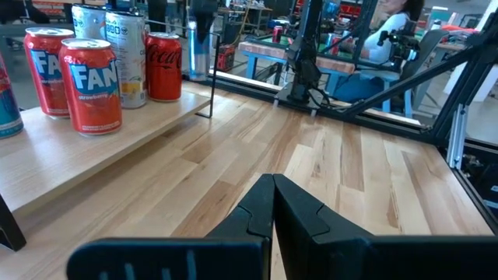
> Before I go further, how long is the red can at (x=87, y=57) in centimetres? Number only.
12.1
